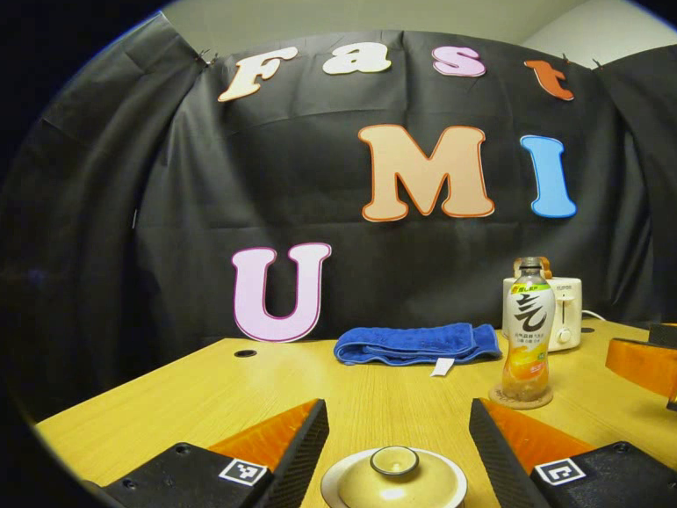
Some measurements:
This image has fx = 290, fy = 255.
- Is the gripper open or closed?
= The gripper is open.
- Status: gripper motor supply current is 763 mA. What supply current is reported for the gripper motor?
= 763 mA
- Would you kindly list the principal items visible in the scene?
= The scene contains a bottle, a folded blue cloth, a white toaster, a small cup on a saucer, and decorative letters on a black backdrop.
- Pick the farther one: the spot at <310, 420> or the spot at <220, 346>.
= spot at <220, 346>
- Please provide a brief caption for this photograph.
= Gripper view of a tabletop scene
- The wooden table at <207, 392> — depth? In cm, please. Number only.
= 34.9
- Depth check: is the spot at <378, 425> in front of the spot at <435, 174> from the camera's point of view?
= Yep.
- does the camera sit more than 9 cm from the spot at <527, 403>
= Yep.
